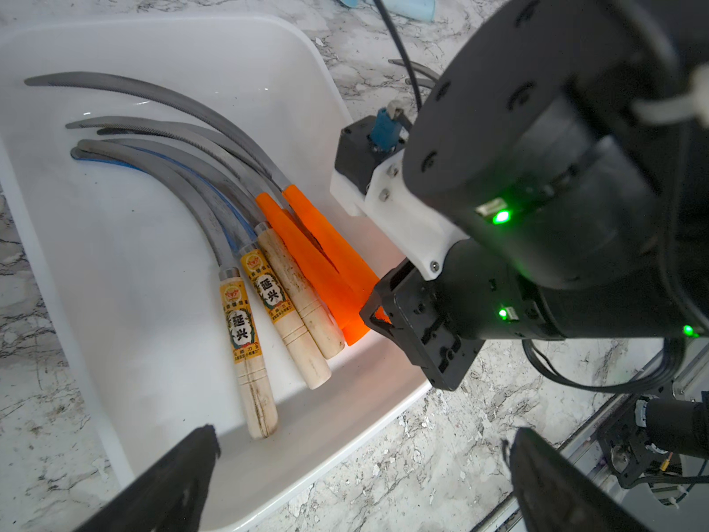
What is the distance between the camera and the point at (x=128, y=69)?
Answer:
26.1 cm
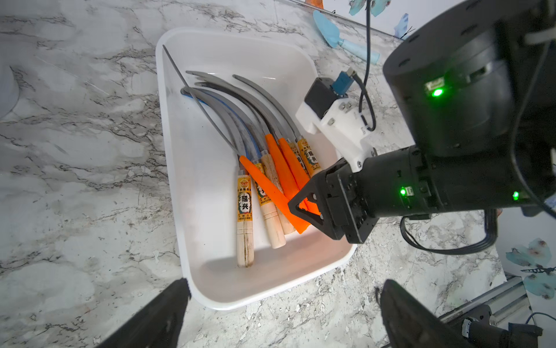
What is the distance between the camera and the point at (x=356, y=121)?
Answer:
18.3 cm
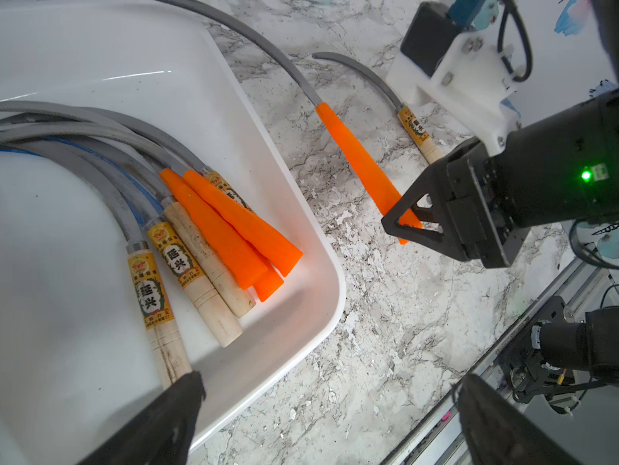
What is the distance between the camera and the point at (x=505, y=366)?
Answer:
36.3 cm
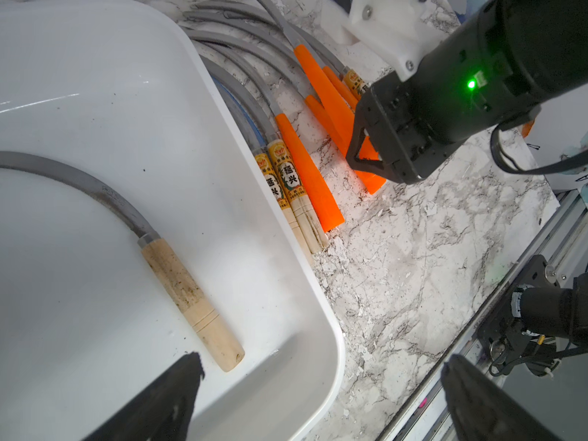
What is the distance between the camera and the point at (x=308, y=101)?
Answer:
32.3 cm
